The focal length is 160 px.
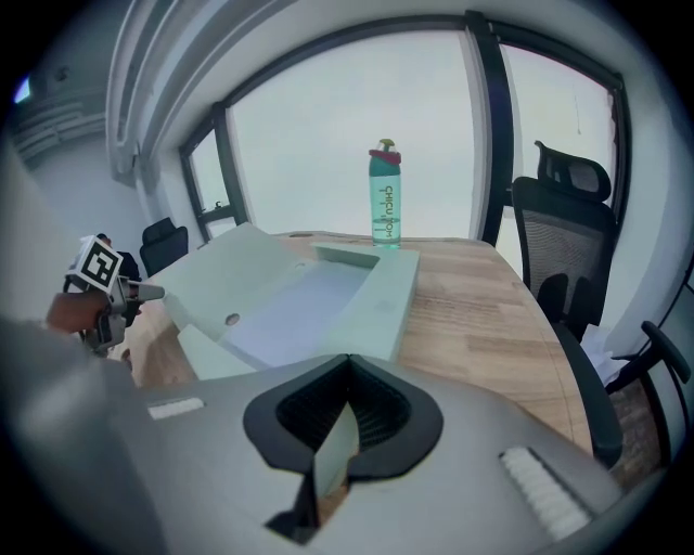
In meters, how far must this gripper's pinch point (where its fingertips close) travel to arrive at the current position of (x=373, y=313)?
0.058

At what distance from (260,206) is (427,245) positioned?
1.221m

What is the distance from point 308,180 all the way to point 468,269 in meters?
0.937

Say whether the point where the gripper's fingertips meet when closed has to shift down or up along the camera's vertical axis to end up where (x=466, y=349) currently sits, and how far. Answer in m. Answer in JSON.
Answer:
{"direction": "down", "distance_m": 0.040}

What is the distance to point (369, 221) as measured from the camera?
87.5 cm

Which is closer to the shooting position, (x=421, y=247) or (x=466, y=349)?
(x=466, y=349)

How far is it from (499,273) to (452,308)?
185mm

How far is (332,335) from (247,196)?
144.2cm

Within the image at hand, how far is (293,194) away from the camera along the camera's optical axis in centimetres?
96.4

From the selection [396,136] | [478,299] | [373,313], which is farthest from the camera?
[396,136]

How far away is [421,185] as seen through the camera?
68.0 centimetres

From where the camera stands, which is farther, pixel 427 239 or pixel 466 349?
pixel 427 239

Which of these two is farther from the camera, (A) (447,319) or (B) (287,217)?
(B) (287,217)

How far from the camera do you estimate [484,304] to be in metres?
0.222

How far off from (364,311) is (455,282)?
8.93 inches

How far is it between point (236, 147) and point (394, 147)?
4.389 feet

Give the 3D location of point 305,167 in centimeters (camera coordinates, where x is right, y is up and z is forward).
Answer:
(-26.4, 62.6, 83.9)

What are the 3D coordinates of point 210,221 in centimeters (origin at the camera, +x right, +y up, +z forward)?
(-153.6, 57.9, 142.9)

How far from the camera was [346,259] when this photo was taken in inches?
12.34

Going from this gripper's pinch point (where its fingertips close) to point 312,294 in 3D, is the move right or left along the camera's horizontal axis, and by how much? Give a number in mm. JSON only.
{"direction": "left", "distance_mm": 56}

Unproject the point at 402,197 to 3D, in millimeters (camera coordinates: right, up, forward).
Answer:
(259, 378, 742)

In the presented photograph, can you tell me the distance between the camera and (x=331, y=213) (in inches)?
36.89

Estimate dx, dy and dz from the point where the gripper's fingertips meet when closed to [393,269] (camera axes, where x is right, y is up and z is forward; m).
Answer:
(0.065, 0.060, 0.111)

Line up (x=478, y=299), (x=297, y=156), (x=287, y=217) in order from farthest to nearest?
(x=287, y=217) → (x=297, y=156) → (x=478, y=299)

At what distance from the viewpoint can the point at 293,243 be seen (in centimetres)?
58.8

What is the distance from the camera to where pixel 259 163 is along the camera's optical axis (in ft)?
3.037

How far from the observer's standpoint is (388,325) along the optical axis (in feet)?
0.477
